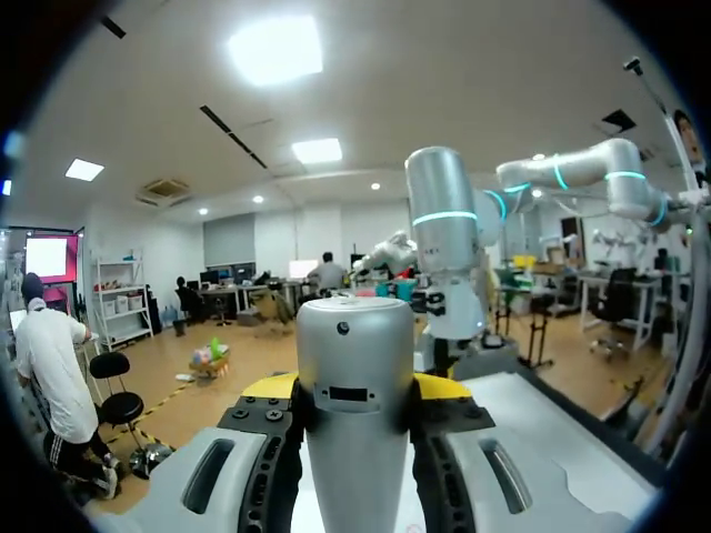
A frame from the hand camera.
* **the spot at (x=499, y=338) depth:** 1.78 meters
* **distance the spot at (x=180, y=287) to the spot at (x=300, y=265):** 2.85 meters
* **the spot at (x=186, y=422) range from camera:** 1.14 meters
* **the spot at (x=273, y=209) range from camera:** 4.77 meters
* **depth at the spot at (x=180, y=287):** 4.07 meters
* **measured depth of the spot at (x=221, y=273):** 4.68 meters
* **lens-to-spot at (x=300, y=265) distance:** 4.57 meters
